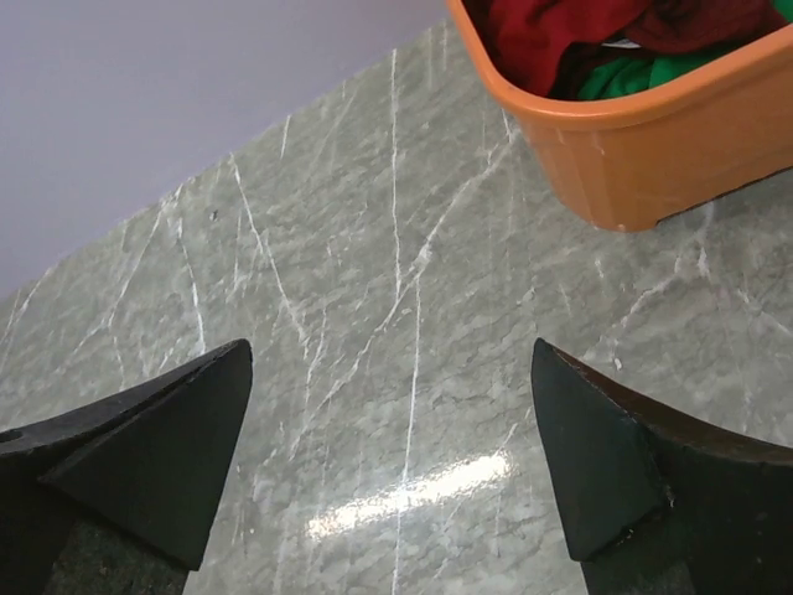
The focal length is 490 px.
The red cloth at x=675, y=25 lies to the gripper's right.
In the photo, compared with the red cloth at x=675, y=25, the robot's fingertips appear lower.
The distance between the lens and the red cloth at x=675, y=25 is 26.3 cm.
